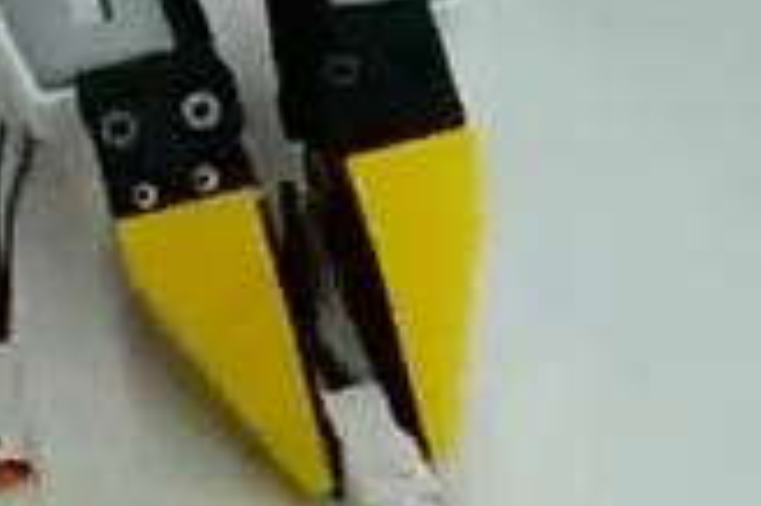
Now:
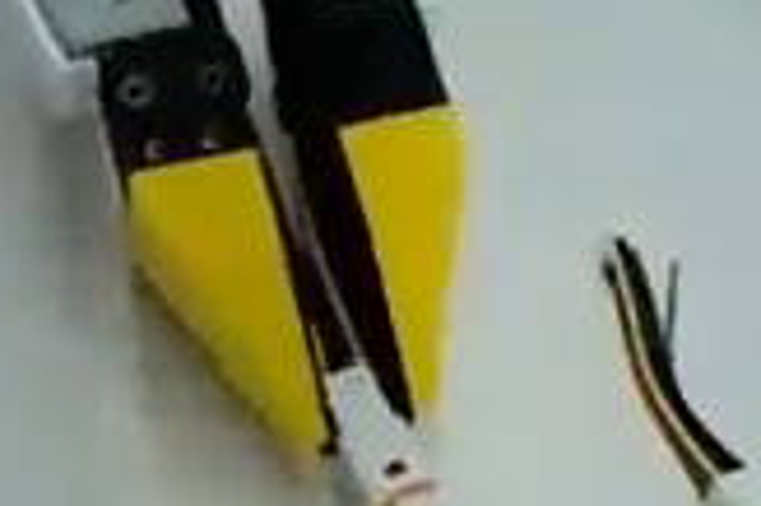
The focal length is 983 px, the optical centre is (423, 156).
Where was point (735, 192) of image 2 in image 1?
hidden
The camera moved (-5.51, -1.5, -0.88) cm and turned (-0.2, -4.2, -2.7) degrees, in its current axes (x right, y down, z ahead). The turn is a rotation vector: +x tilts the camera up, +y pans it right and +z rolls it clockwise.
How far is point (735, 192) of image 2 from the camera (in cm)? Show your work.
In image 1: hidden, so can't triangulate
Estimated depth ≈ 24.8 cm
